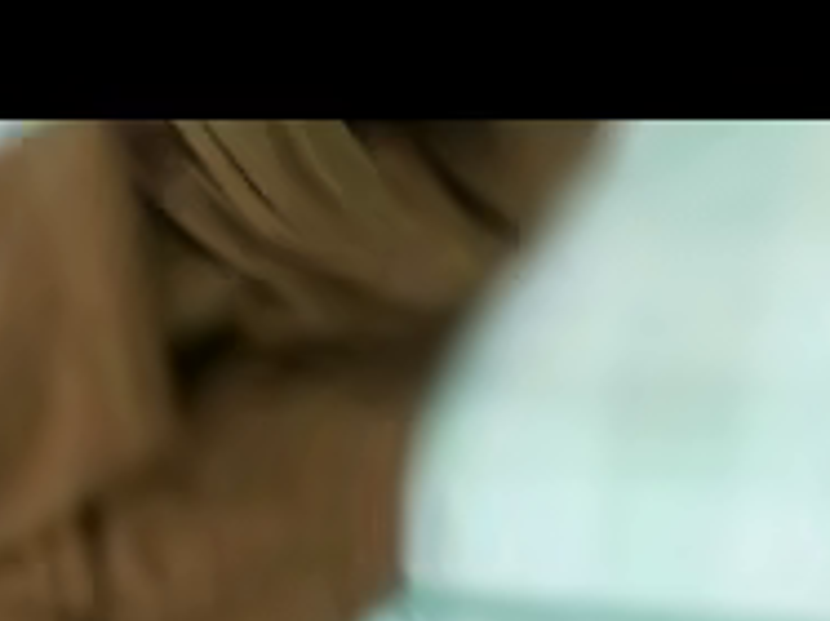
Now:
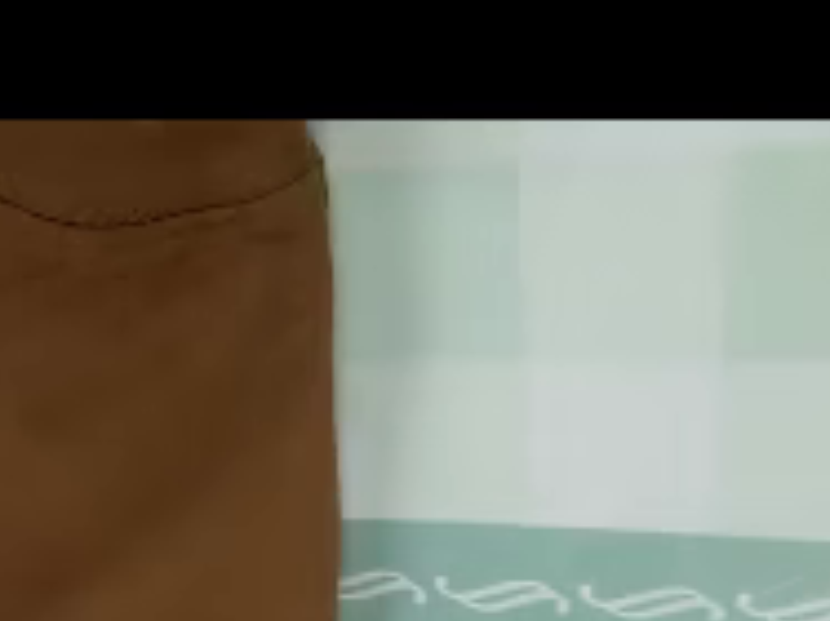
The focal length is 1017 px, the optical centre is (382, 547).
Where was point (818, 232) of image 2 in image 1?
out of view
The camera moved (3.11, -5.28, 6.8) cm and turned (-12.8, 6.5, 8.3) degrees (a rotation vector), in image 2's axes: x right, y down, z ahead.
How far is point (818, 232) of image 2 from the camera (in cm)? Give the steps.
In image 1: out of view, so can't triangulate
Depth ≈ 20.3 cm
